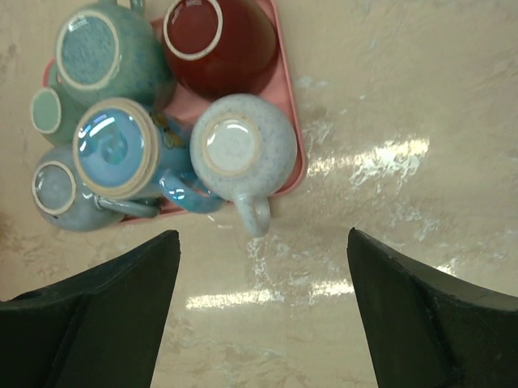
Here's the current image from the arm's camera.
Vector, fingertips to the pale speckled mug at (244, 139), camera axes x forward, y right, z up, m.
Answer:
(0.106, -0.016, 0.065)
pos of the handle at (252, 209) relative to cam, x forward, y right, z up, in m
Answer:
(0.278, -0.011, -0.009)
